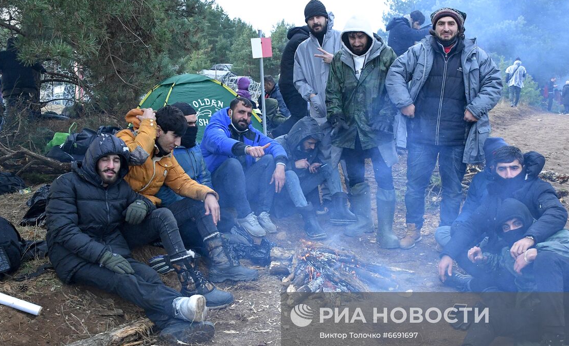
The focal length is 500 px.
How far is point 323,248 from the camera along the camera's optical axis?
493 cm

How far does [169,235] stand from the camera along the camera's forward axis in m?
4.04

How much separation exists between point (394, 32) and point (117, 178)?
17.4 ft

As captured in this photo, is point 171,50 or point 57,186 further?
point 171,50

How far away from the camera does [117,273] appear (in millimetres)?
3665

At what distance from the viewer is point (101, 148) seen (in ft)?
12.4

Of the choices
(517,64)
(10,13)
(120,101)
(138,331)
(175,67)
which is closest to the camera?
(138,331)

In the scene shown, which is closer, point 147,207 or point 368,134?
point 147,207

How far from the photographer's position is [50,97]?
392 inches

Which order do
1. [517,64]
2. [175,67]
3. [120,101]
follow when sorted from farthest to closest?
[517,64] → [175,67] → [120,101]

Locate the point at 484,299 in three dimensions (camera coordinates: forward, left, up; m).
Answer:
(3.85, -1.54, -0.98)

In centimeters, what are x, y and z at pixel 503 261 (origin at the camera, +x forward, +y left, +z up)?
(381, -166, -67)

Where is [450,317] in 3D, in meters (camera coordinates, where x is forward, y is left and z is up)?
(3.83, -1.27, -1.11)

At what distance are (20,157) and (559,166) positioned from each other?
8507mm

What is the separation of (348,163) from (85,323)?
3.33 metres

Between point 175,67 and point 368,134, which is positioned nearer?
point 368,134

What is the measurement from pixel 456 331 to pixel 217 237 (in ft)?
6.91

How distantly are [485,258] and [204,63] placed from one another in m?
11.7

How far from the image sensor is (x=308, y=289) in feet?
13.7

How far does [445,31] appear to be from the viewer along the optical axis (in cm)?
494

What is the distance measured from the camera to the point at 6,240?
12.8 ft

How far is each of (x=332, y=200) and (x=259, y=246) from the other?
1.41 metres

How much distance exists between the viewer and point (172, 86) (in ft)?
23.5
